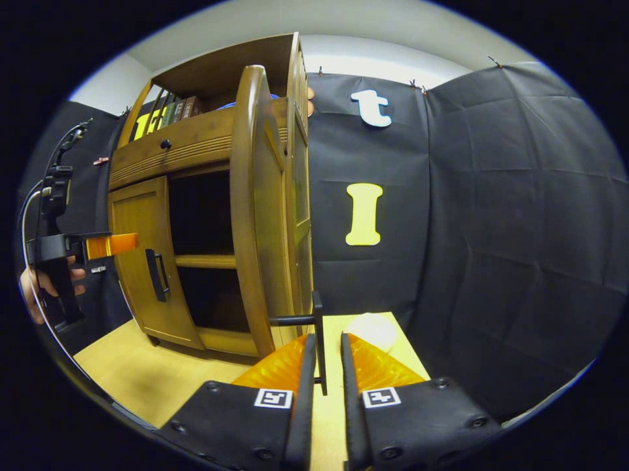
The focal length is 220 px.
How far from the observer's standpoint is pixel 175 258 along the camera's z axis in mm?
421

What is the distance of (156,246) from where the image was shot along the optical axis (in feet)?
1.276

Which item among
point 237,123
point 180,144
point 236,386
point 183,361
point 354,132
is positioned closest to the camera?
point 236,386

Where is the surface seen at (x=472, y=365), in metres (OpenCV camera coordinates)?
(0.709, 0.671, 0.572)

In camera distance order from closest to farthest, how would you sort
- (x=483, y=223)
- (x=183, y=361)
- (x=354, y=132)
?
(x=183, y=361) → (x=483, y=223) → (x=354, y=132)

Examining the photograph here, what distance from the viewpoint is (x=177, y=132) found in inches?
13.69

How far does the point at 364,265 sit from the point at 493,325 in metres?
0.694

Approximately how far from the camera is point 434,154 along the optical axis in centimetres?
88.1

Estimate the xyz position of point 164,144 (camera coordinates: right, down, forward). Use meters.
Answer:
(-0.335, -0.230, 0.335)

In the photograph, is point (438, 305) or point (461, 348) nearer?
point (461, 348)

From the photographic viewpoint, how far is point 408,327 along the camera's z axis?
3.606ft

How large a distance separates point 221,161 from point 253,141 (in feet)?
1.049

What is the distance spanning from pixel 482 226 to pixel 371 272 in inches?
23.20

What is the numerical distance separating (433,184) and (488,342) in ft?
2.931

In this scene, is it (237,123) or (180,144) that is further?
(180,144)

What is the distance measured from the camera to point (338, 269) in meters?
0.991

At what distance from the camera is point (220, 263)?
0.432 meters

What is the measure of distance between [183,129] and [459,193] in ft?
3.361

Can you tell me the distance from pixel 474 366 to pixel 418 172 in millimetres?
1112

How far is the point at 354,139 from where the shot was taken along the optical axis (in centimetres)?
87.6

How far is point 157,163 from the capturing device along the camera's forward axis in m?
0.355

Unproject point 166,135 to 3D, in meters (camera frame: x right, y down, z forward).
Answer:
(-0.351, -0.267, 0.348)
